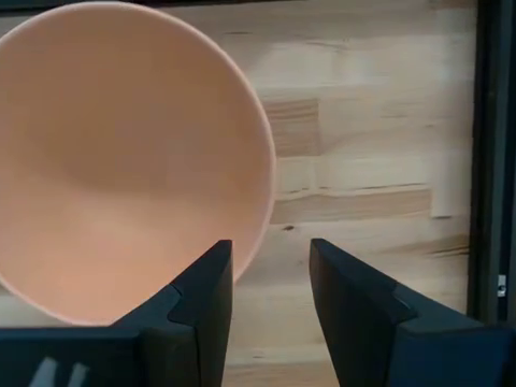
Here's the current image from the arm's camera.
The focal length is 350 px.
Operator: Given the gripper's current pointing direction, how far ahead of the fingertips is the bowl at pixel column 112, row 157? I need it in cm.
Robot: 12.6
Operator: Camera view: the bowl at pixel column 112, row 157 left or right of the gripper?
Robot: left
